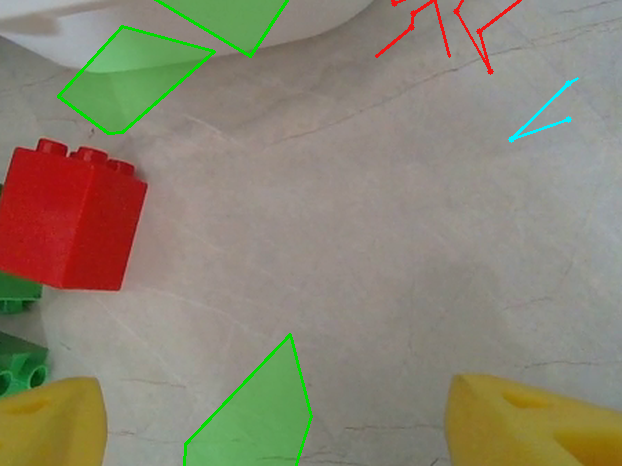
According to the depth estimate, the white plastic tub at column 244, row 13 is 14.1 centimetres from the camera.
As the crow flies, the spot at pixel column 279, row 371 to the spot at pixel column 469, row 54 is 11.2 centimetres.
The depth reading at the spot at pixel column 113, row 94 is 19.2 centimetres.
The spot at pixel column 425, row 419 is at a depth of 15.6 centimetres.
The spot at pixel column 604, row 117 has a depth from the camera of 15.5 centimetres.
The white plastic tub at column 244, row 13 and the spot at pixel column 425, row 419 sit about 12.2 centimetres from each other.
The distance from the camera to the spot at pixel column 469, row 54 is 16.5 centimetres.
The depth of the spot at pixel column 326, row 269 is 16.7 centimetres.
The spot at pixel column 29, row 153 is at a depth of 15.9 centimetres.
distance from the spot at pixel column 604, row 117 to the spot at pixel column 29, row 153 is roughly 16.8 centimetres
